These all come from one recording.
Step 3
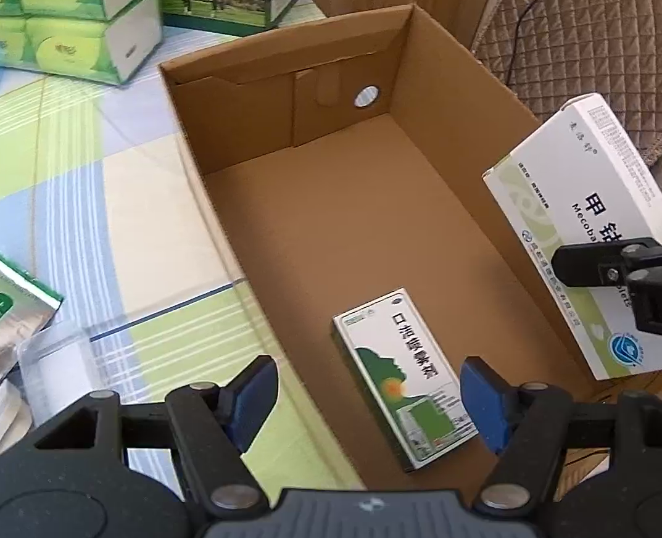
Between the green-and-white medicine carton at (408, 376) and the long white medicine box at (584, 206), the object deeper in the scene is the green-and-white medicine carton.
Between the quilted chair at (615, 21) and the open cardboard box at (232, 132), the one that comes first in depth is the open cardboard box.
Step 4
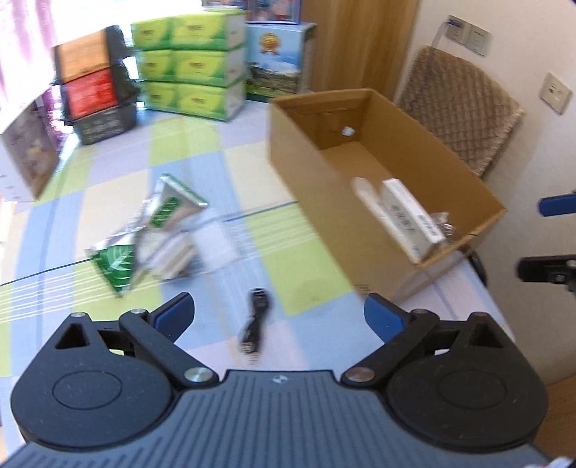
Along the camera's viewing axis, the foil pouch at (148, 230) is 339 millimeters out.
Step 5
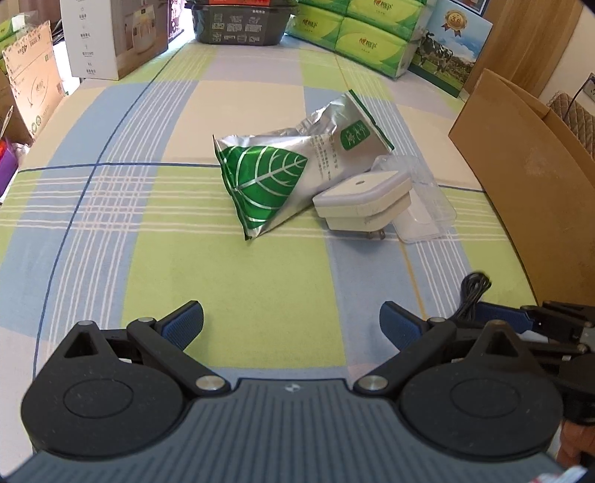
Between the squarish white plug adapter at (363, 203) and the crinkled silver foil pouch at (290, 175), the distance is 61 millimeters.
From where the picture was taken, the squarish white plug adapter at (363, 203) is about 175 millimeters away.
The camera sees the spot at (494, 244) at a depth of 249 millimeters.
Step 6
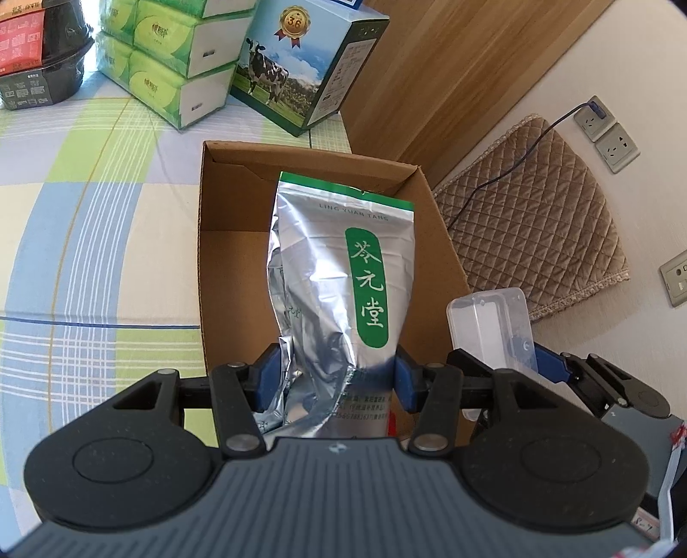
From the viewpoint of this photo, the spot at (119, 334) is 248 millimeters away.
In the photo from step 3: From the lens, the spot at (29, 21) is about 370 millimeters away.
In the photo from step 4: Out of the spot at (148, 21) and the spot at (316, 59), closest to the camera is the spot at (148, 21).
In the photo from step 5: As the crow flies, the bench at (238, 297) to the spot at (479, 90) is 382 millimeters.
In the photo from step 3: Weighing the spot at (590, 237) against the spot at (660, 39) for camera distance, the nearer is the spot at (590, 237).
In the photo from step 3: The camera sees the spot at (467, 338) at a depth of 337 millimeters.
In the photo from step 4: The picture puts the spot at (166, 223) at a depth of 360 millimeters.
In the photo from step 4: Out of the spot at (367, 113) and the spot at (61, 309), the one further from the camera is the spot at (367, 113).
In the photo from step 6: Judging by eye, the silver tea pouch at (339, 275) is 135 millimeters from the camera.
